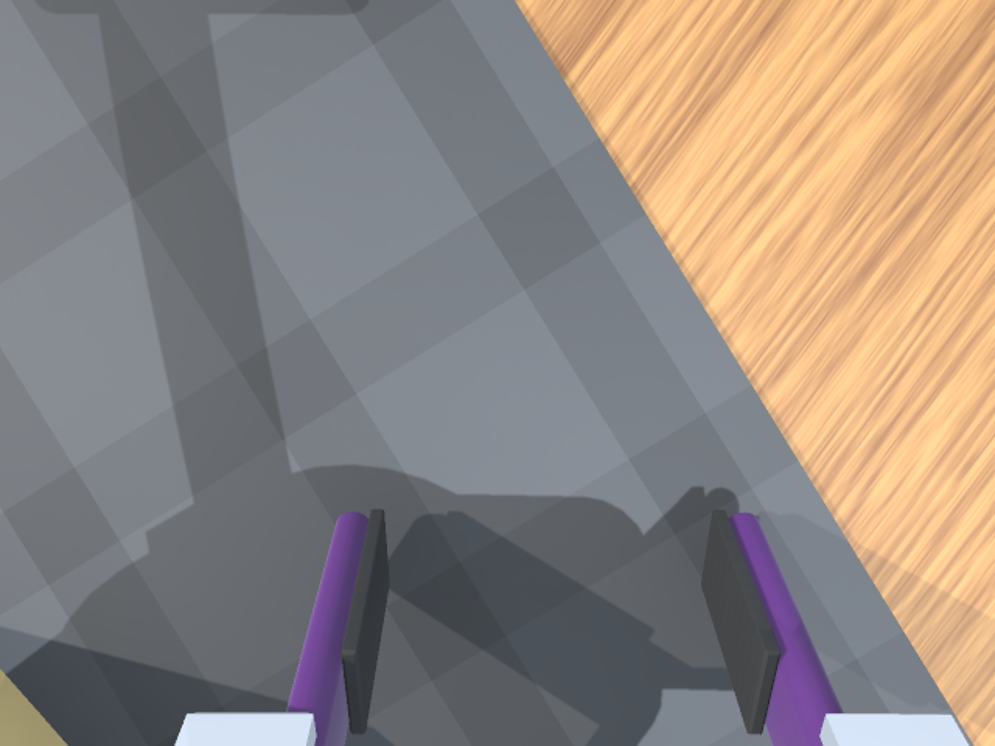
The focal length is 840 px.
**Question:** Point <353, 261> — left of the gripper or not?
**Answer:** yes

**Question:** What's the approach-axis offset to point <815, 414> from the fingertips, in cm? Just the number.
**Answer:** 1.6

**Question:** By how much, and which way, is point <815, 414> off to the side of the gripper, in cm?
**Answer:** right 5.3

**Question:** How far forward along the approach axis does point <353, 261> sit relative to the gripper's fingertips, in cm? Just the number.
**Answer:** 3.1

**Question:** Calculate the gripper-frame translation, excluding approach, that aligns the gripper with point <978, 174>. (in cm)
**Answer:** right 8.3 and up 6.1

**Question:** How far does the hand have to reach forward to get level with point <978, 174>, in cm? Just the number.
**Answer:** 3.6

